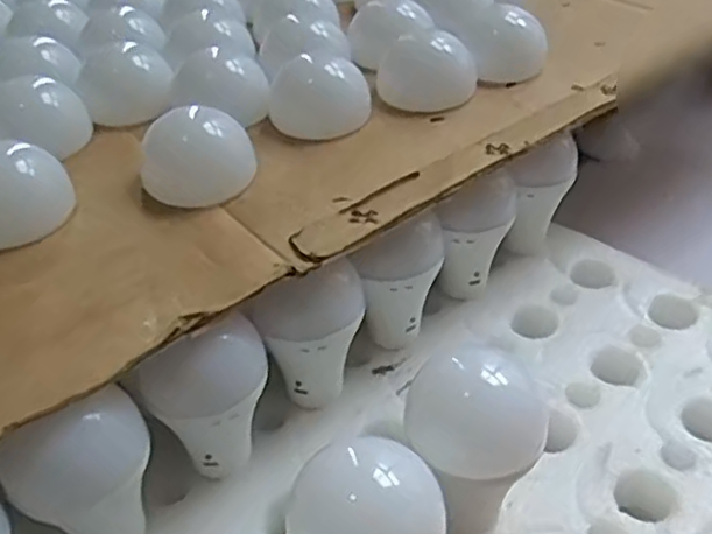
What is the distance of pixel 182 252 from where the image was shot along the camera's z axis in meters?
0.403

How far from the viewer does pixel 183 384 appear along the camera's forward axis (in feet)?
1.253

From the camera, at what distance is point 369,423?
0.452 metres

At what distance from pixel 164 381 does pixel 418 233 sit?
0.178 m

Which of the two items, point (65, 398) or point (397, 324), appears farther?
point (397, 324)

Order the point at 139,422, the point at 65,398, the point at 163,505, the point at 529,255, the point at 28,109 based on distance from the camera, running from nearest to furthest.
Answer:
1. the point at 65,398
2. the point at 139,422
3. the point at 163,505
4. the point at 28,109
5. the point at 529,255

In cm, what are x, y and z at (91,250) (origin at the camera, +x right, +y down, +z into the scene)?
(-13.8, -0.9, 39.9)

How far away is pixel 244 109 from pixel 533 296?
0.777 feet

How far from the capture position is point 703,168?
78.3cm

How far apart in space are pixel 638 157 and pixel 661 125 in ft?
0.153

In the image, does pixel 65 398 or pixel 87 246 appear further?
pixel 87 246

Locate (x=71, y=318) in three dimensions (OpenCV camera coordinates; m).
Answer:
(-0.136, 0.025, 0.365)

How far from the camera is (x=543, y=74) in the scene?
53.7 centimetres

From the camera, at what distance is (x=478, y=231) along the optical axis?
0.491 meters

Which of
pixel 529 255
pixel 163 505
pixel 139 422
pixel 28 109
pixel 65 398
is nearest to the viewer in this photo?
pixel 65 398

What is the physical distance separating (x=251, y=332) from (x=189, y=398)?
0.046 meters

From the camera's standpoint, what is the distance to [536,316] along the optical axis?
518 mm

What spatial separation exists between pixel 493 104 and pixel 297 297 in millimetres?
200

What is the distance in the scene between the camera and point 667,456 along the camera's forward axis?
1.385 ft

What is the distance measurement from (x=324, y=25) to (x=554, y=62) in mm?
168

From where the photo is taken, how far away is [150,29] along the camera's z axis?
566 millimetres

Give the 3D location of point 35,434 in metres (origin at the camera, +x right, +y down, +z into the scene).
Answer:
(-0.142, 0.074, 0.340)
